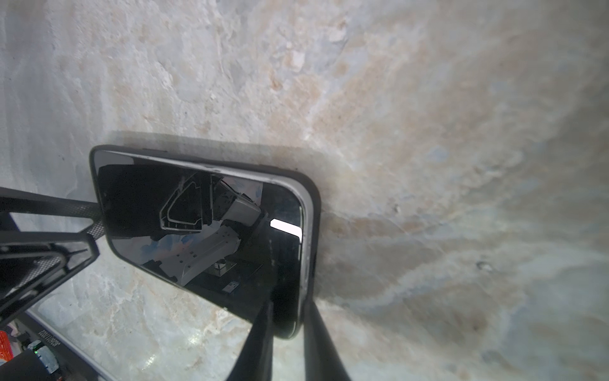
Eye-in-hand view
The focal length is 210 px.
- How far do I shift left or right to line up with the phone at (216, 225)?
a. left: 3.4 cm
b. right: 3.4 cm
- a. left: 3.4 cm
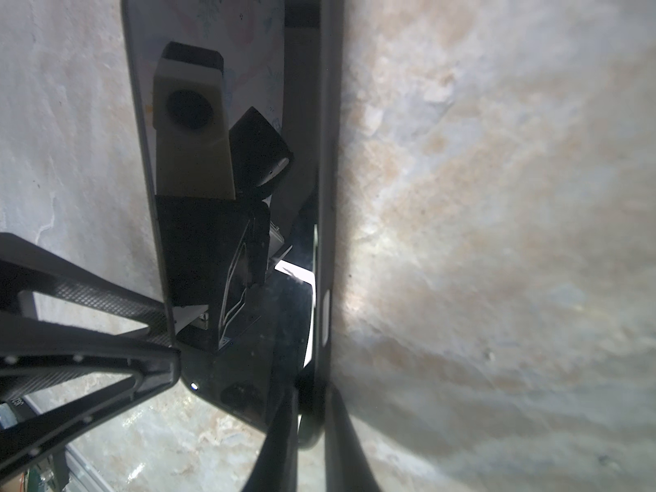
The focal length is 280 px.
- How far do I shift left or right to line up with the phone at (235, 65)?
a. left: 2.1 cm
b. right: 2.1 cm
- a. left: 2.1 cm
